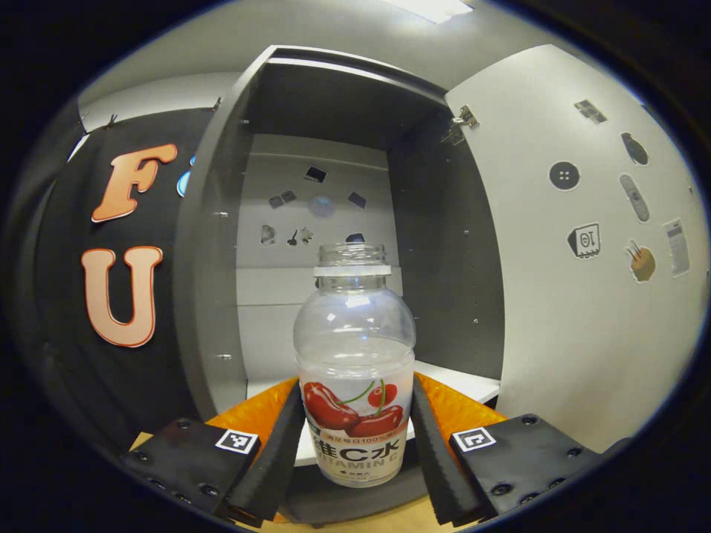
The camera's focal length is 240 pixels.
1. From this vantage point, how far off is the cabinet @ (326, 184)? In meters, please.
Approximately 0.511 m.
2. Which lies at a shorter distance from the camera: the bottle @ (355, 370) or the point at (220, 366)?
The bottle @ (355, 370).
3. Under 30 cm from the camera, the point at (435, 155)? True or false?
False.
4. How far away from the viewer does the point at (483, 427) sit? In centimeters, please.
Approximately 6.3 cm.
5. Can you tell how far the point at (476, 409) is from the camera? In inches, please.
Approximately 3.2 in.
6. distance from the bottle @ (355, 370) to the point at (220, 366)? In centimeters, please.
Approximately 16.0 cm.
